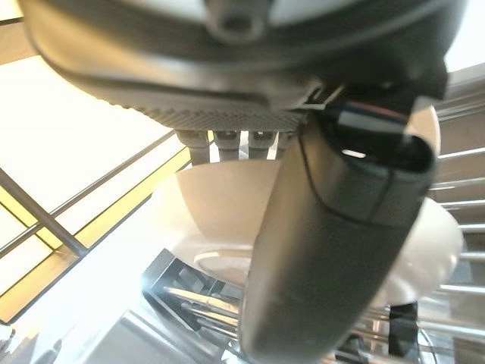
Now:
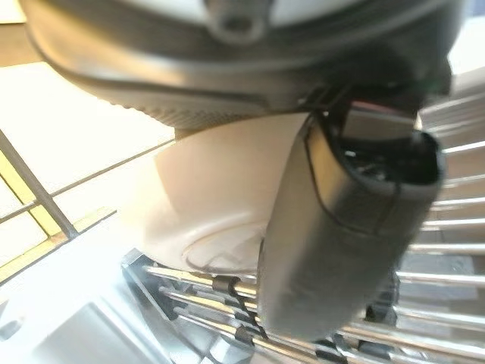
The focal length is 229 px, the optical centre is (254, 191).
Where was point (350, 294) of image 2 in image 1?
on the gripper
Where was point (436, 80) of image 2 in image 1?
on the gripper
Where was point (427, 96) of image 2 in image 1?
on the gripper
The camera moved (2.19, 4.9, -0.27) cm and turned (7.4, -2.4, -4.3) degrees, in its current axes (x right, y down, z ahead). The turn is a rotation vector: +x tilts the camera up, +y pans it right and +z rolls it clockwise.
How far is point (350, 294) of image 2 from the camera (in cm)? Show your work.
In image 1: it moves with the camera, so can't triangulate
Depth ≈ 7.9 cm
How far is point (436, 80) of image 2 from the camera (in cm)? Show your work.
In image 1: it moves with the camera, so can't triangulate
Depth ≈ 5.3 cm
